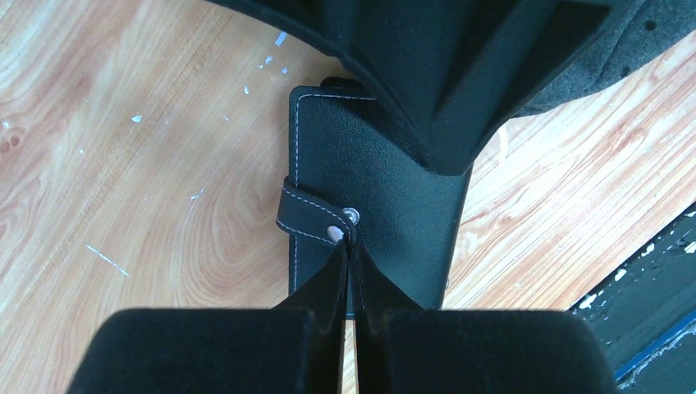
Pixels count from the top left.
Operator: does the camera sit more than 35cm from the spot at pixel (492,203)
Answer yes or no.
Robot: no
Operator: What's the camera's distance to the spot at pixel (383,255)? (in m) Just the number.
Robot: 0.16
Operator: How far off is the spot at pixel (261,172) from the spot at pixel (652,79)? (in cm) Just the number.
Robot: 19
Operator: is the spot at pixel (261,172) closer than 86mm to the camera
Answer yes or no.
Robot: no
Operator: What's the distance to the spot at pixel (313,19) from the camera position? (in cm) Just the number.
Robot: 7
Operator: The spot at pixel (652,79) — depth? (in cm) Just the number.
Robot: 16
